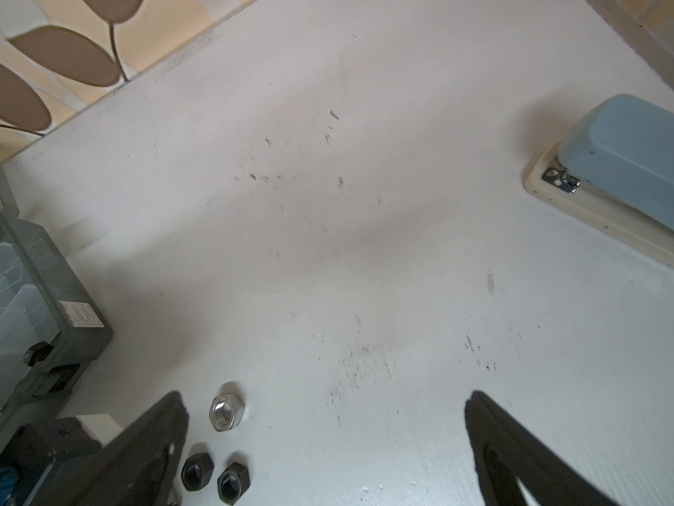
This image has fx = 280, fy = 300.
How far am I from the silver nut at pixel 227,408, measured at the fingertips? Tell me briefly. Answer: It's 17.9 cm.
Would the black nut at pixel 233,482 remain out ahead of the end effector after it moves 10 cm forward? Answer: nope
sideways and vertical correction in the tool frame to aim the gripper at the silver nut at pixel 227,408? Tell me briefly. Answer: The gripper should go 8.1 cm left and 13.0 cm down.
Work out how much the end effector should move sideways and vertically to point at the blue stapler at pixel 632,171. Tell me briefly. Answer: Move the gripper 15.9 cm right and 5.6 cm up.
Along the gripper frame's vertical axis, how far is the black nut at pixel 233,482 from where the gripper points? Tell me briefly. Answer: Around 16.4 cm down, I think.
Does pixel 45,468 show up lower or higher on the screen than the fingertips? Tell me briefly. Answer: Pixel 45,468 is lower in the photo.
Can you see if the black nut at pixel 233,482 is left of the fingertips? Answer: yep
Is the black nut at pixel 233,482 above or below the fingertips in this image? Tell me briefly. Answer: The black nut at pixel 233,482 appears below the fingertips in the image.
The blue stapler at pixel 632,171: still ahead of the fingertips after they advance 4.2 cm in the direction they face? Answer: yep
